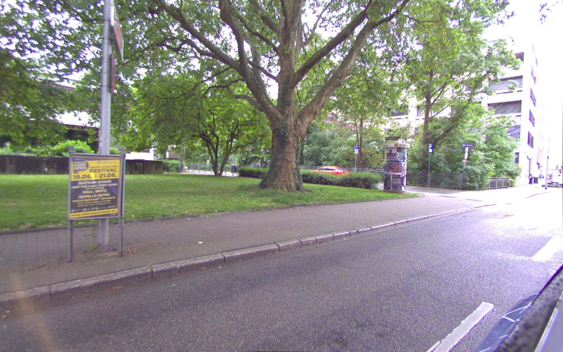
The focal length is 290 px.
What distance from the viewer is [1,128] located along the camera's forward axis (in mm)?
14437

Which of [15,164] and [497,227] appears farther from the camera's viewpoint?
[15,164]

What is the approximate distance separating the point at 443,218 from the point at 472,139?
738 inches

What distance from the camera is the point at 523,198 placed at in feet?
61.8

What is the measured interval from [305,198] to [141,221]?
5.93m

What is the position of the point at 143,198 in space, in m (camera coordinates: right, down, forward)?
(-4.40, 0.82, 9.55)

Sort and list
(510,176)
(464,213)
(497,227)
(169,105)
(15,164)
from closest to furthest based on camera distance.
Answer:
(497,227) < (464,213) < (169,105) < (15,164) < (510,176)

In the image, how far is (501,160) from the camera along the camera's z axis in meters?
28.1

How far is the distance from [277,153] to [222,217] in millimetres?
5191

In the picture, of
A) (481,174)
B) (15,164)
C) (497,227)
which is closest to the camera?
(497,227)

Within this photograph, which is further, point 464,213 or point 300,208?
point 464,213

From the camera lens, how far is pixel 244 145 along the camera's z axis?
2742 centimetres

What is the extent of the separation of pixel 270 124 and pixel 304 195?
4.05 m

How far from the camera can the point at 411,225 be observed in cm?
832

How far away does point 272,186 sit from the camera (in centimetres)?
1208

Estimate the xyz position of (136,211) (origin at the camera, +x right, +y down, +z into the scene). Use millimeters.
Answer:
(-3543, 941, 7306)

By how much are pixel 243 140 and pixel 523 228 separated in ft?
85.6

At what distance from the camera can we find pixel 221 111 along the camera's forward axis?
2483cm

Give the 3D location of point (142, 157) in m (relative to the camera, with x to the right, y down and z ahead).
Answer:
(-14.55, -1.53, 31.44)

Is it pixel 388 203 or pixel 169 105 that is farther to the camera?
pixel 169 105

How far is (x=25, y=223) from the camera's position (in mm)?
5766

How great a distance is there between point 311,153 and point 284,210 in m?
26.0

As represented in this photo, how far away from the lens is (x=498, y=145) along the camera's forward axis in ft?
92.7
